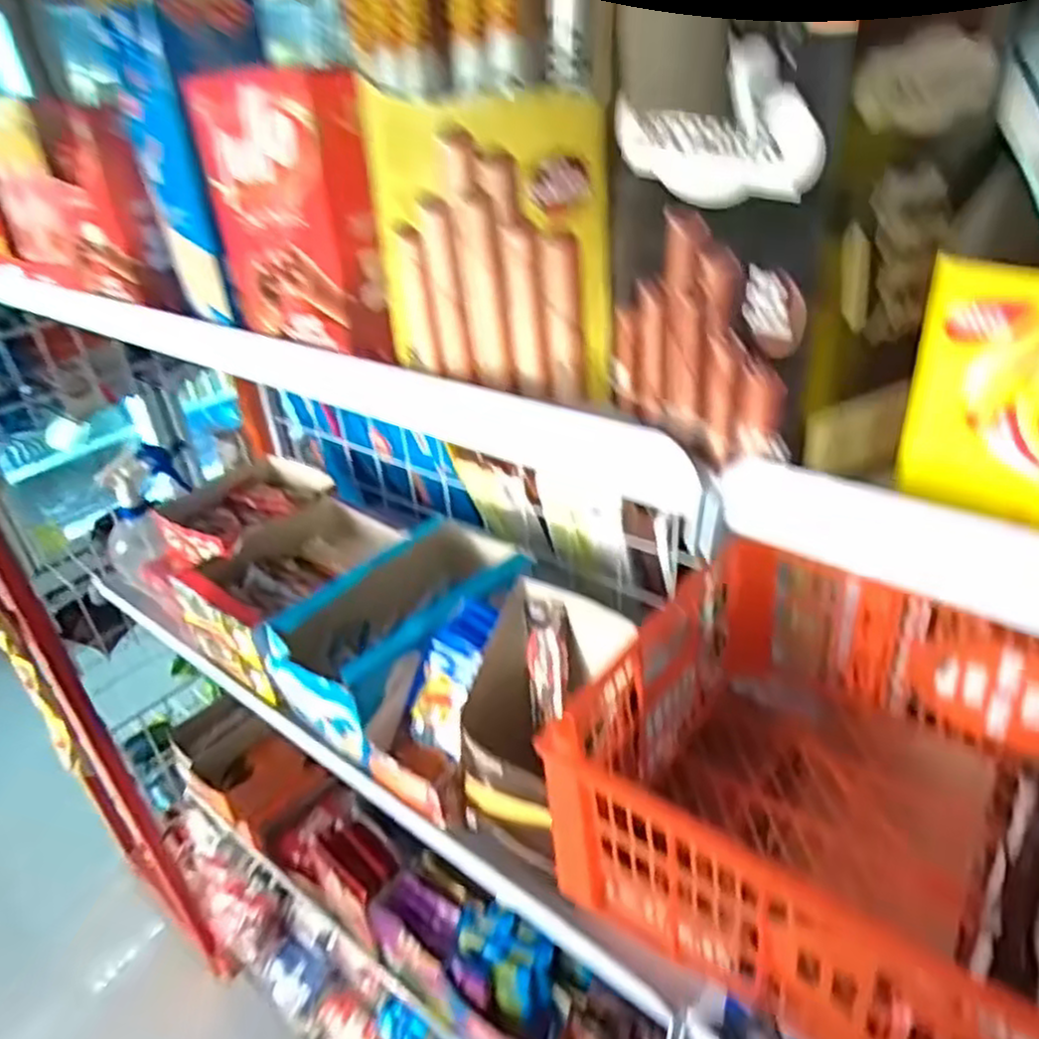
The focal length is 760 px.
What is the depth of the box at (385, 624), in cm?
75.4
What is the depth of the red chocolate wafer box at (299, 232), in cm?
40.4
